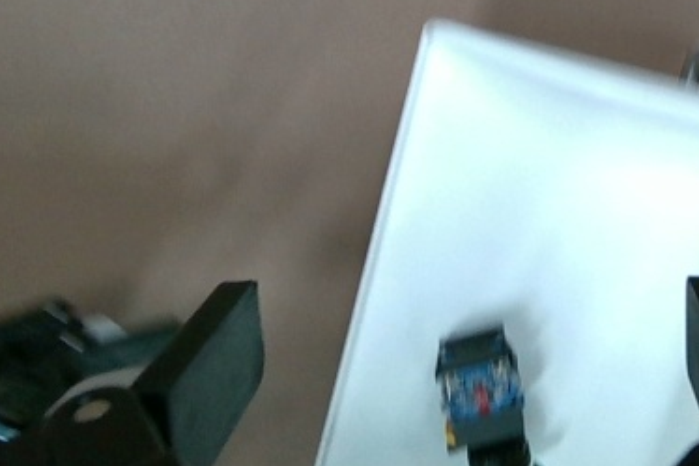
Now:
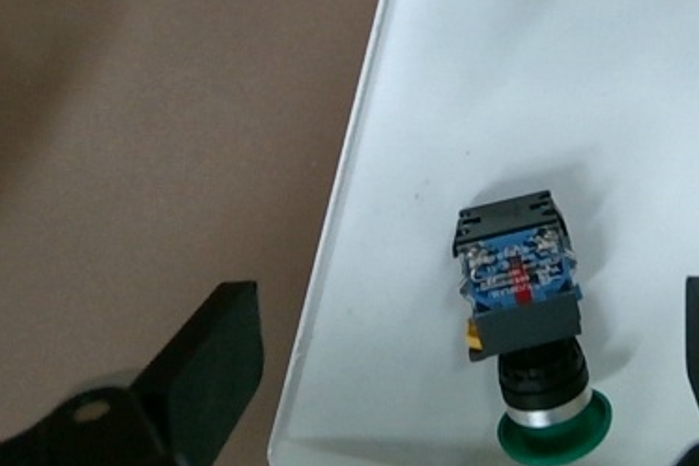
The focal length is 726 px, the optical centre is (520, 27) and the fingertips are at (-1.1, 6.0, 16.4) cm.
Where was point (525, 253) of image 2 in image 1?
[485, 381]
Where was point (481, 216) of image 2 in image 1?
[454, 347]
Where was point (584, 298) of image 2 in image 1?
[527, 403]
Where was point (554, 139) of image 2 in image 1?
[505, 288]
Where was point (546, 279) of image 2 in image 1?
[499, 399]
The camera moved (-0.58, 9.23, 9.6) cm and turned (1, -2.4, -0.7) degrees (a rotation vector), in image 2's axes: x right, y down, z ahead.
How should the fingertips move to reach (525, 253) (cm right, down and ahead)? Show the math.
Match in image 1: (485, 381)
Lens distortion: small
With the camera's turn undone = (485, 381) rotated by (-1, 2.4, 0.7) degrees = (511, 396)
Shift in y = 396 − 253 = 143 px
Pixels from centre = 396 − 27 = 369 px
Depth = (focal length × move down − pixels from centre × move ahead) / shift = (726 × 9.23 − 369 × 9.6) / 143 = (6700.98 − 3542.4) / 143 = 3158.58 / 143 = 22.1 cm
Right of the camera = (x − centre x) × depth / focal length = (525 − 520) × 22.1 / 726 = 0.2 cm
Down from the camera = (y − centre y) × depth / focal length = (253 − 27) × 22.1 / 726 = 6.9 cm
From the fingertips = (right, down, depth) − fingertips = (0.2, 6.9, 22.1) − (-1.1, 6.0, 16.4) = (1.3, 0.9, 5.7) cm
Between the fingers? no
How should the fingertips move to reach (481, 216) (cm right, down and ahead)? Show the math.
Match in image 1: (454, 347)
Lens distortion: small
With the camera's turn undone = (454, 347) rotated by (-1, 2.4, 0.7) degrees = (480, 361)
Shift in y = 361 − 216 = 145 px
Pixels from centre = 361 − 27 = 334 px
Depth = (focal length × move down − pixels from centre × move ahead) / shift = (726 × 9.23 − 334 × 9.6) / 145 = (6700.98 − 3206.4) / 145 = 3494.58 / 145 = 24.1 cm
Right of the camera = (x − centre x) × depth / focal length = (481 − 520) × 24.1 / 726 = -1.3 cm
Down from the camera = (y − centre y) × depth / focal length = (216 − 27) × 24.1 / 726 = 6.3 cm
From the fingertips = (right, down, depth) − fingertips = (-1.3, 6.3, 24.1) − (-1.1, 6.0, 16.4) = (-0.2, 0.3, 7.7) cm
Between the fingers? no
